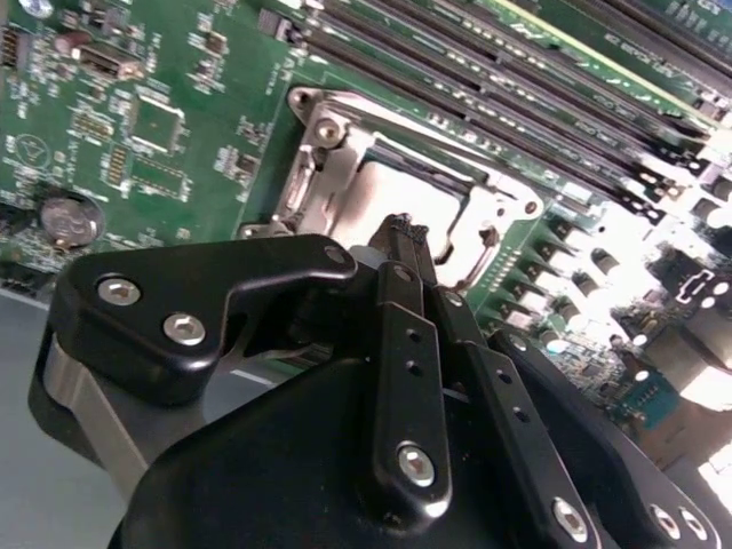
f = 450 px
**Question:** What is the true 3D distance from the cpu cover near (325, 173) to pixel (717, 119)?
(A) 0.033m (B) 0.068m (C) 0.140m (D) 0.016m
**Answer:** (C)

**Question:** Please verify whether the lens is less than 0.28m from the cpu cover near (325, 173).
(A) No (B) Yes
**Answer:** (B)

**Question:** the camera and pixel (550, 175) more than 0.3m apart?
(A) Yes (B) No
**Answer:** (B)

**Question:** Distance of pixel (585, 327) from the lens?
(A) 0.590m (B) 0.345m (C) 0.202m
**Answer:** (C)

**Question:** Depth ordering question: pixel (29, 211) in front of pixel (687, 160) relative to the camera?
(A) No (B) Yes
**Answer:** (A)

